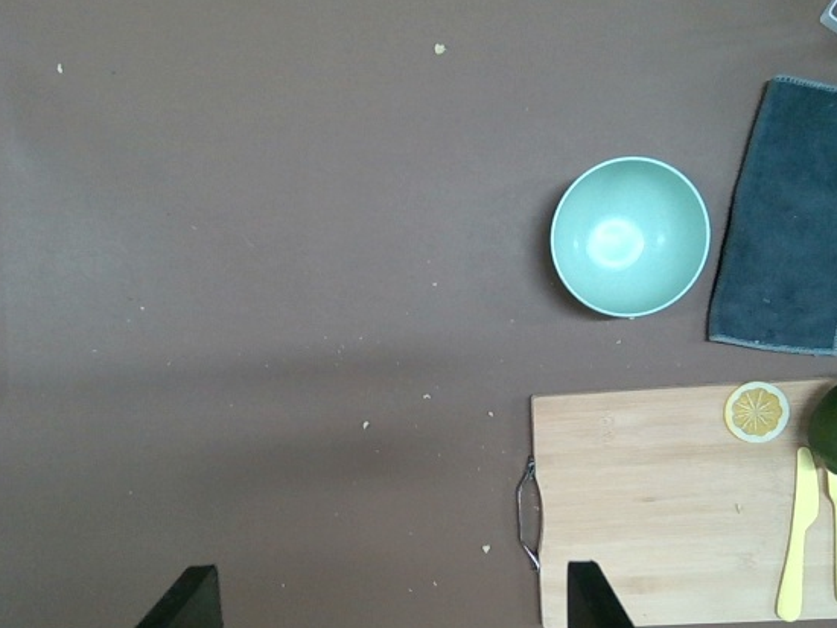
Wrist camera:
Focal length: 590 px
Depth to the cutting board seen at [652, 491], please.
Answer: 55.9 cm.
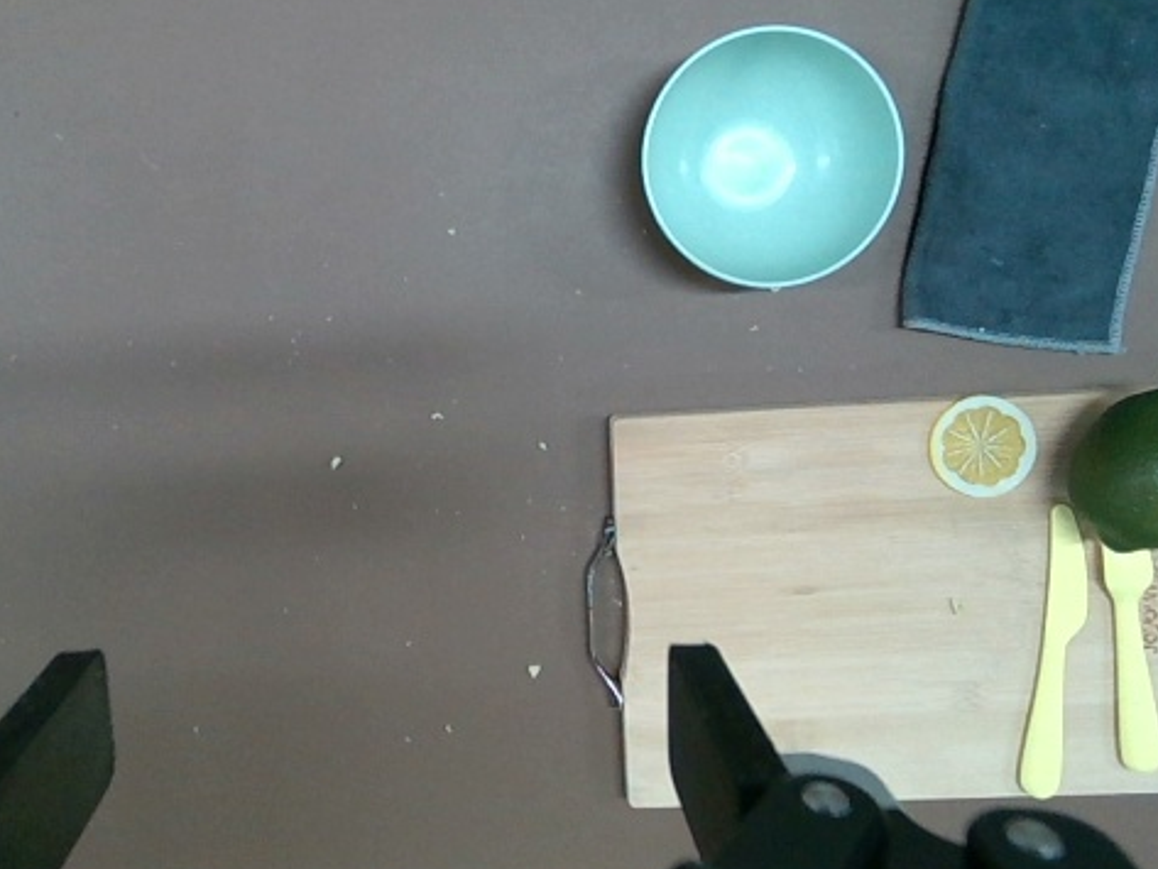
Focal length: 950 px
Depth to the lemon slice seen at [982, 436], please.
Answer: 52.6 cm.
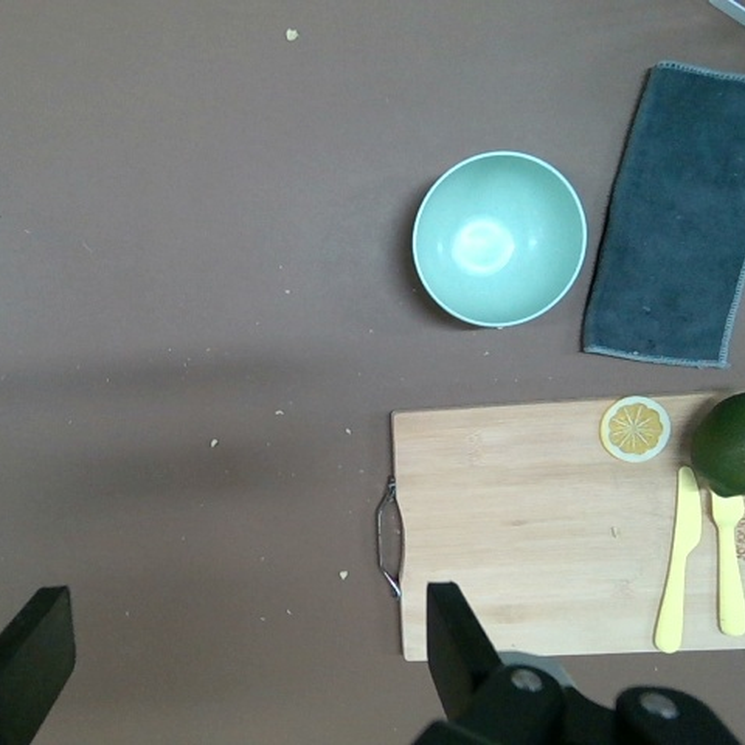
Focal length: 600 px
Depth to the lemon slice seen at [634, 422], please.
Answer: 51.2 cm.
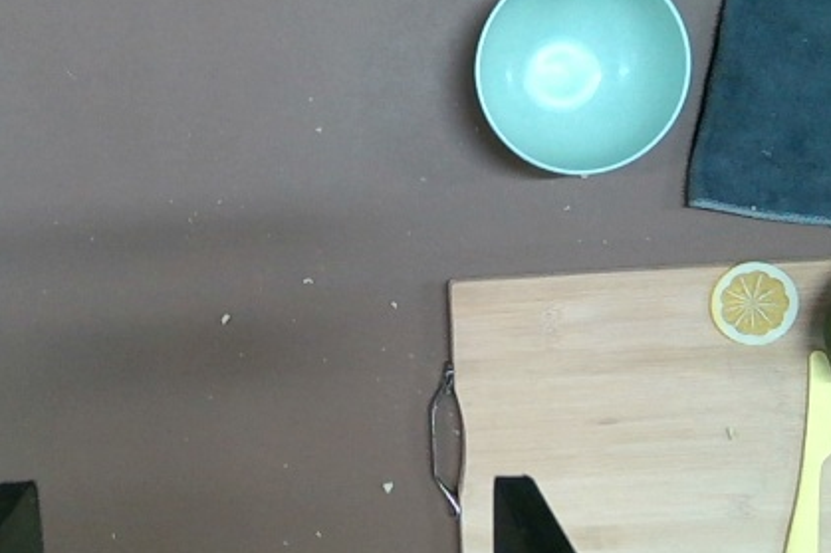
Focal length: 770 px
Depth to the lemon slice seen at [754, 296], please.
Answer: 52.2 cm.
